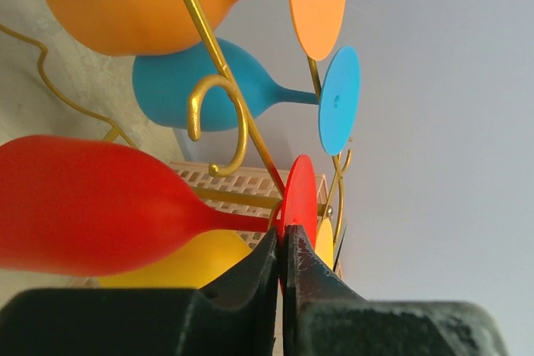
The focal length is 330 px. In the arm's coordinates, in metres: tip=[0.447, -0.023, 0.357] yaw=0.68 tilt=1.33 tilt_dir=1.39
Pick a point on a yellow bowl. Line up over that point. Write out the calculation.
Yellow bowl: at (217, 249)
Where the gripper would land: (193, 221)
Gap right in the image ≈ 0.069 m
Gap up in the image ≈ -0.043 m
Image right, in the arm's axes = (cos(yaw), sin(yaw)) = (cos(0.68), sin(0.68)) = (0.778, 0.629)
Image up, in the arm's axes = (-sin(yaw), cos(yaw)) = (-0.629, 0.778)
Move = gap right · image right + gap up · image up = 0.069 · (0.778, 0.629) + (-0.043) · (-0.629, 0.778) = (0.081, 0.010) m
Goal = tip + move = (0.447, -0.023) + (0.081, 0.010) = (0.528, -0.013) m
Length of the move = √(0.081² + 0.010²) = 0.082 m
Lined up before moving (within 0.02 m)? 0.082 ≥ 0.02, so no
